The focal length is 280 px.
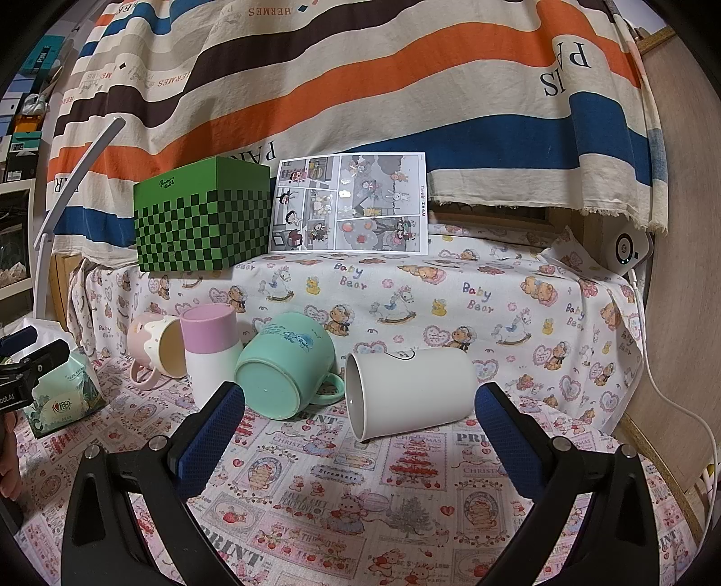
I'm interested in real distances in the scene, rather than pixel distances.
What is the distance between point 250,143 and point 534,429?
0.482 metres

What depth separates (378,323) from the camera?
29.2 cm

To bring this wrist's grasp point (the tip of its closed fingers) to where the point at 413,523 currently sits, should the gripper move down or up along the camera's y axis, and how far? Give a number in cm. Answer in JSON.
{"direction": "down", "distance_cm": 11.7}

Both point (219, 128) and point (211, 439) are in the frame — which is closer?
point (211, 439)

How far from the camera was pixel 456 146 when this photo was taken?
0.303 metres

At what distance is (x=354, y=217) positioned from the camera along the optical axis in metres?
0.370

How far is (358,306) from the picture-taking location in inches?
11.37

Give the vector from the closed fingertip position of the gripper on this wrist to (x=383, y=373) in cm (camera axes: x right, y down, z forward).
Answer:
(1.7, 1.9, 8.9)

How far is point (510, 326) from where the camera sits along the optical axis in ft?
0.863

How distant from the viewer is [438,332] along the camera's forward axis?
0.934 feet

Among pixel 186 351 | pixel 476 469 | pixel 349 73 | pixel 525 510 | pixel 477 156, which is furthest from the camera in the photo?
pixel 349 73

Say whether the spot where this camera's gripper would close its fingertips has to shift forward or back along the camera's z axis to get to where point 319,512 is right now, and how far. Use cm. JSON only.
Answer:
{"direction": "forward", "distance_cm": 2.8}

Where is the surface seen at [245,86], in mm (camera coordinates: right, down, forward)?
(-176, -332, 298)

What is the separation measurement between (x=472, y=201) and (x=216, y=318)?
0.317 metres

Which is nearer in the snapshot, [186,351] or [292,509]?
[292,509]

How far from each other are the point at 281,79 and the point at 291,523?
1.838 feet

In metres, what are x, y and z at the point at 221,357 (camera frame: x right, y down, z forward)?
(-0.141, 0.054, 0.252)

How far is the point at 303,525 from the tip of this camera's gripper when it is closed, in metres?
0.125

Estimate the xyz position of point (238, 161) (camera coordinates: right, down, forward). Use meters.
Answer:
(-0.151, -0.177, 0.286)

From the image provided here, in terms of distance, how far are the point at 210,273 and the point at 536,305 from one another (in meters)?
0.378

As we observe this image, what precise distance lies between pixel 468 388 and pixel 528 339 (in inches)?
3.94

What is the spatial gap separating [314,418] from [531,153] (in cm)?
37.8

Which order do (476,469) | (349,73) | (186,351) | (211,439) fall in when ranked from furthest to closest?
(349,73) > (186,351) > (476,469) > (211,439)

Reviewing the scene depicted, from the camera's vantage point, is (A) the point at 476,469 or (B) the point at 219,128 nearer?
(A) the point at 476,469

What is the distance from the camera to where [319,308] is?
0.297 m

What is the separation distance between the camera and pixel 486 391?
0.318 ft

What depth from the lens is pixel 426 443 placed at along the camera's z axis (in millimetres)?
231
